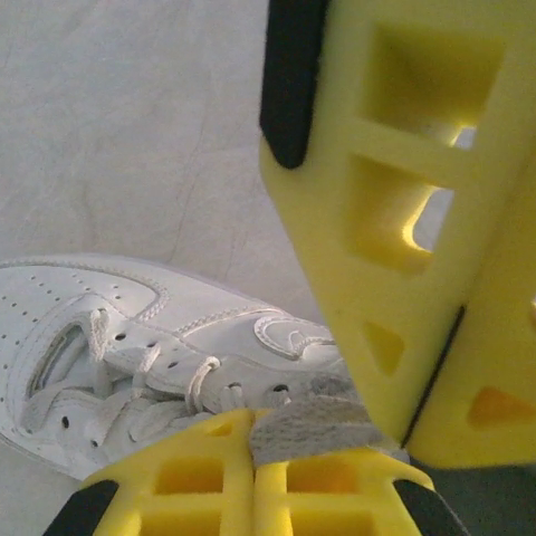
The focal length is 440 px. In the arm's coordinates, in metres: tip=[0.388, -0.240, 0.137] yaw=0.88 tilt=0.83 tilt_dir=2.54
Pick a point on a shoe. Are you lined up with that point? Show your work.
Shoe: pixel (83, 357)
Where the gripper would land if lowered straight down: (278, 436)
Gap right in the image: about -0.063 m
Gap up in the image: about 0.026 m
Image right, in the arm's axes = (cos(yaw), sin(yaw)) = (cos(0.88), sin(0.88)) = (0.637, 0.771)
Image up, in the arm's axes = (-sin(yaw), cos(yaw)) = (-0.771, 0.637)
Move = gap right * image right + gap up * image up = -0.063 * (0.637, 0.771) + 0.026 * (-0.771, 0.637) = (-0.060, -0.032) m
Goal = tip + move = (0.388, -0.240) + (-0.060, -0.032) = (0.328, -0.272) m
Length of the move = sqrt((-0.060)^2 + (-0.032)^2) = 0.068 m
Lined up (within 0.02 m)? 0.068 >= 0.02, so no
